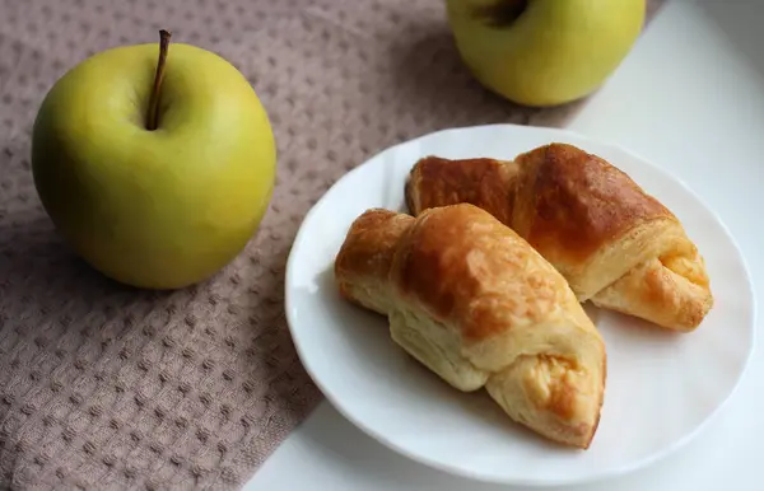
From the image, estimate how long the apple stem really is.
approximately 0.033 m

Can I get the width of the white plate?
approximately 0.146 m

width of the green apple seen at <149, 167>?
approximately 0.079 m

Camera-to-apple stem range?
approximately 0.440 m

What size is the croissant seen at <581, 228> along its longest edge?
approximately 0.101 m

